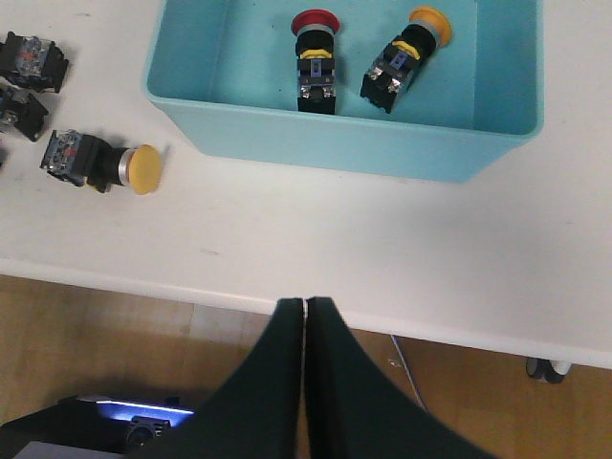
How much is the distance from the surface at (145, 338) to the surface at (412, 283), in meters? 0.937
Depth reading at the surface at (400, 363), in meters? 1.083
Could you estimate how far the surface at (412, 283) is from the camera, in meters? 0.359
Give the range difference of the surface at (95, 314) relative to the surface at (173, 22). Answer in meters. 0.835
Which is nearer to the camera, would you say: the surface at (252, 291) or the surface at (57, 292)? surface at (252, 291)
